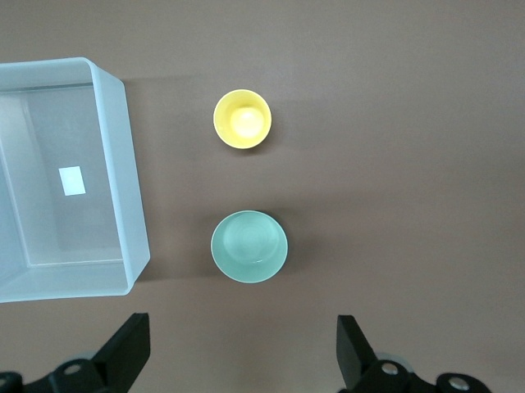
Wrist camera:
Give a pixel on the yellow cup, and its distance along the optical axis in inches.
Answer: <242, 119>, 19 in
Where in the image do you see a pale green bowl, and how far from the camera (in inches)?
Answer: <249, 246>, 21 in
